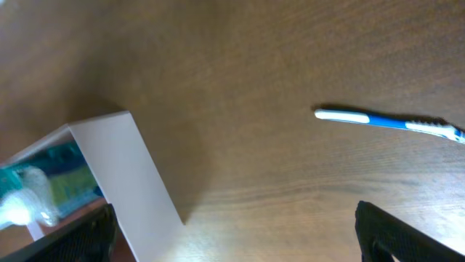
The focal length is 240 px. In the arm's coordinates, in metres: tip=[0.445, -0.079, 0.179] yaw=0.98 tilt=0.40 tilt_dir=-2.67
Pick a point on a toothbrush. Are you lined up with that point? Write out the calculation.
Toothbrush: pixel (446, 131)
Going straight down, the gripper lands at: (289, 125)
Offset right in the picture ~ 0.138 m
Offset up in the picture ~ 0.008 m (measured in the arm's xy plane; from this camera angle, the point appears below the landing spot)
Picture right, in the arm's axes = (cos(yaw), sin(yaw)) = (cos(0.98), sin(0.98)) = (0.557, 0.830)
Picture up, in the arm's axes = (-sin(yaw), cos(yaw)) = (-0.830, 0.557)
Move = offset right * picture right + offset up * picture up = 0.138 * (0.557, 0.830) + 0.008 * (-0.830, 0.557) = (0.070, 0.119) m
Goal = tip + move = (0.445, -0.079) + (0.070, 0.119) = (0.515, 0.040) m
Length of the move = sqrt(0.070**2 + 0.119**2) = 0.138 m
Lined up (within 0.02 m)? 0.138 >= 0.02, so no
